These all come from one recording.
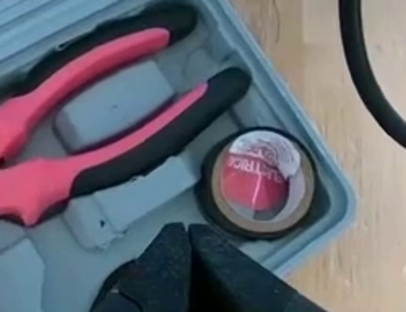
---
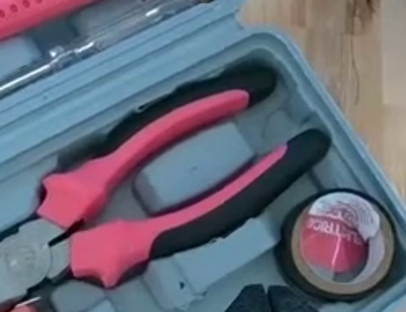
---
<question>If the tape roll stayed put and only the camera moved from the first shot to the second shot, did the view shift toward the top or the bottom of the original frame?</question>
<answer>the top</answer>
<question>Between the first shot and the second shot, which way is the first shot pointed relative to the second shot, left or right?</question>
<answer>right</answer>
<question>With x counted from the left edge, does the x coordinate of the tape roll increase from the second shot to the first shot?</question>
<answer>no</answer>
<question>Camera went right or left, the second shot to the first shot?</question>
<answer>right</answer>
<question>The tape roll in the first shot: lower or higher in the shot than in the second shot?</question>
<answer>higher</answer>
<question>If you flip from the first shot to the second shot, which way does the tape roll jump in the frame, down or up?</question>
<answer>down</answer>
